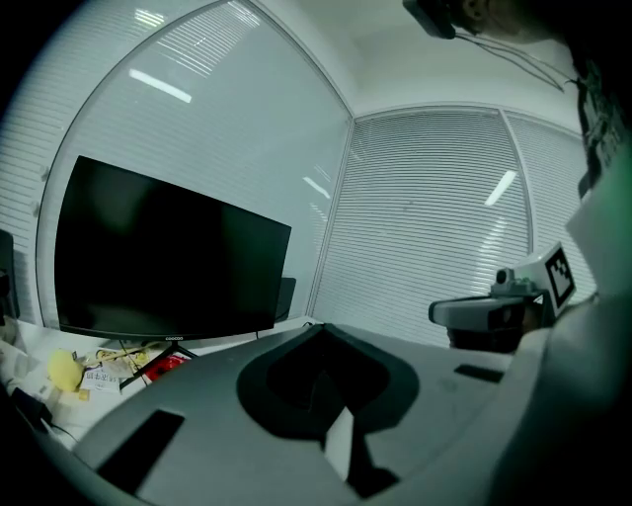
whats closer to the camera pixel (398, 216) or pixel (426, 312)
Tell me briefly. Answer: Going with pixel (426, 312).
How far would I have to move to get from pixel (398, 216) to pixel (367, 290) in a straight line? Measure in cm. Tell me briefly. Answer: Roughly 44.9 centimetres.
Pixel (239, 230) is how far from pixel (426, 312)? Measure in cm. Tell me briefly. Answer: Roughly 87.5 centimetres.
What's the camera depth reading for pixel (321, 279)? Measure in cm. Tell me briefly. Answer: Depth: 98.6 centimetres.
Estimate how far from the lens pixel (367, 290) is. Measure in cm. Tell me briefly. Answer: Around 80.8 centimetres.
